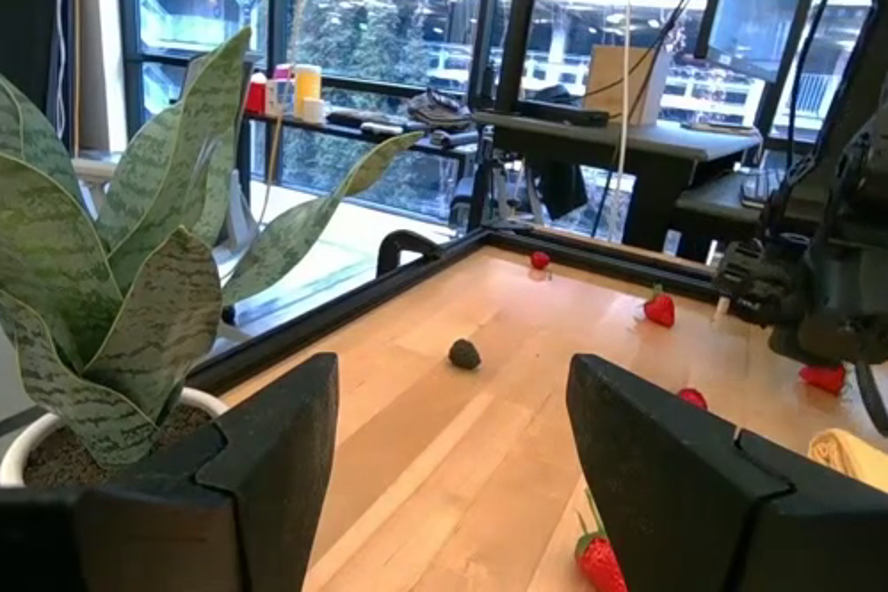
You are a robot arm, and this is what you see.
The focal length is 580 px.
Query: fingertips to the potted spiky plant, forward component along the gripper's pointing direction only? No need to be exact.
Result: Estimated 0.08 m.
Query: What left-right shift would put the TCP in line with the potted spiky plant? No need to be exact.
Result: Estimate: 0.11 m to the left.
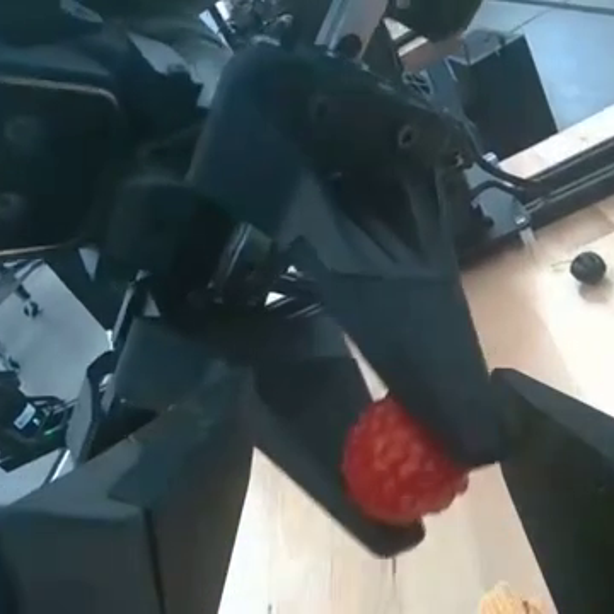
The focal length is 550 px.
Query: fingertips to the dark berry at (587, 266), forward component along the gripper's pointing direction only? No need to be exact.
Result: Estimated 0.32 m.
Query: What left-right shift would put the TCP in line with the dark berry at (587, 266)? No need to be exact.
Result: Estimate: 0.18 m to the right.
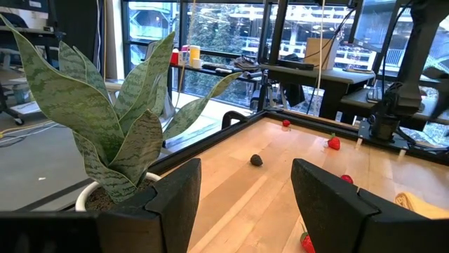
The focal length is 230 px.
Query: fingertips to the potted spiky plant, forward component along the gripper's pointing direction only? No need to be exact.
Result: Estimated 0.08 m.
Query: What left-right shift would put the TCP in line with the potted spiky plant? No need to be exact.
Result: Estimate: 0.10 m to the left.
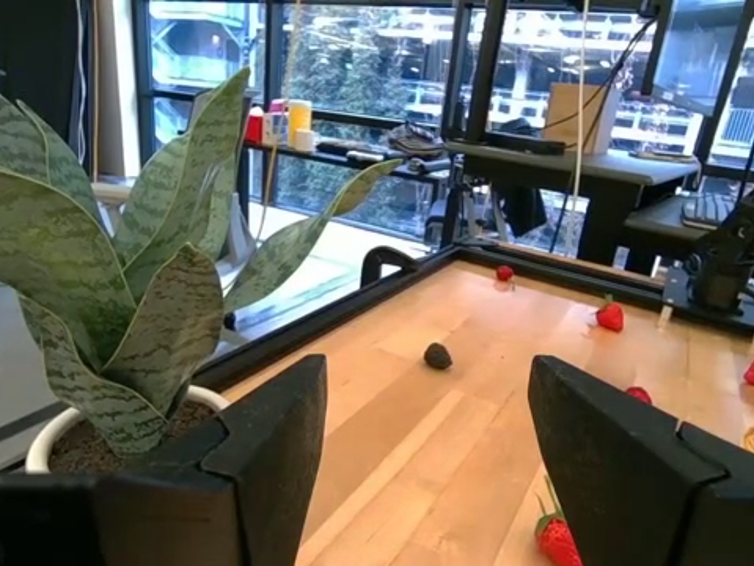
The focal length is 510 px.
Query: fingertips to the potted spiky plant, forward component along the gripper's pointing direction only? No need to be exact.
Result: Estimated 0.08 m.
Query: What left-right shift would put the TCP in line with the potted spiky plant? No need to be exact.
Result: Estimate: 0.11 m to the left.
